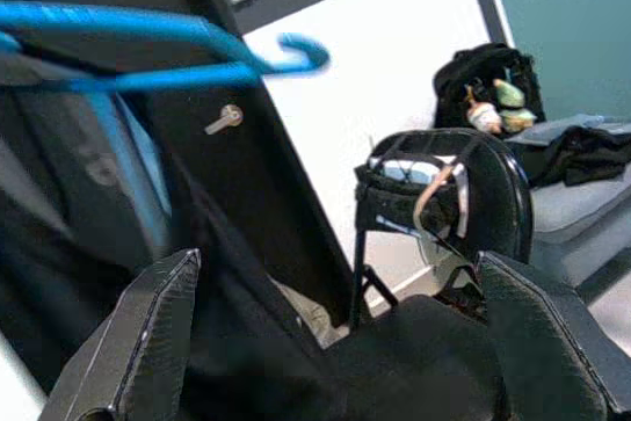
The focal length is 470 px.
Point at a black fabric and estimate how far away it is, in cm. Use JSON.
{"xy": [584, 155], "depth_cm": 104.9}
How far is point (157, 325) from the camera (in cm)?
8.2
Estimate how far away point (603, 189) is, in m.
1.022
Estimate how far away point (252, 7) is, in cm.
124.1
